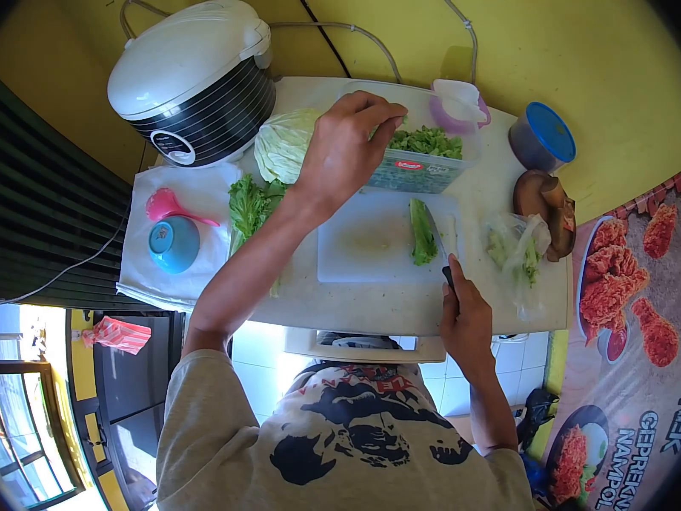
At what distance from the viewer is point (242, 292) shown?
0.884ft

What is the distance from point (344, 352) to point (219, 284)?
23.4 cm

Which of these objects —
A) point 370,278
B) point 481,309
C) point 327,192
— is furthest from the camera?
point 370,278

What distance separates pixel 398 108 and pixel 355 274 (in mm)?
248

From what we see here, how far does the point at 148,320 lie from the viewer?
4.417ft

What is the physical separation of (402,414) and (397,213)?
0.954 ft

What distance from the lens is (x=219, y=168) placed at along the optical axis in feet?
1.36

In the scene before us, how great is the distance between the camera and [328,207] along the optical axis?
0.25 metres

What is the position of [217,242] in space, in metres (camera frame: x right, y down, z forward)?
(-0.205, -0.021, 0.402)

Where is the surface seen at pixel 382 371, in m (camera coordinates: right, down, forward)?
(0.067, 0.182, 0.380)

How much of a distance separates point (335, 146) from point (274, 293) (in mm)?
247

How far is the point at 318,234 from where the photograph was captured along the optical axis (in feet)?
1.32

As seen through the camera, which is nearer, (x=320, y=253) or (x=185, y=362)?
(x=185, y=362)

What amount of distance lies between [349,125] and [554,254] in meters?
0.48

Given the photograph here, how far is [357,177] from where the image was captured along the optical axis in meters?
0.24

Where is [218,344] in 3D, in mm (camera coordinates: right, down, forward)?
(-149, 110, 285)

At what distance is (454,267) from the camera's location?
33.4 cm

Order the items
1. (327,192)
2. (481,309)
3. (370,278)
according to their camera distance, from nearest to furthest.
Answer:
1. (327,192)
2. (481,309)
3. (370,278)

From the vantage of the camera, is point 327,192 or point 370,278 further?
point 370,278

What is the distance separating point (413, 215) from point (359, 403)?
0.952 ft

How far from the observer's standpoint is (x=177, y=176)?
425mm

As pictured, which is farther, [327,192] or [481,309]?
[481,309]

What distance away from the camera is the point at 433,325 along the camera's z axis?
1.288 ft
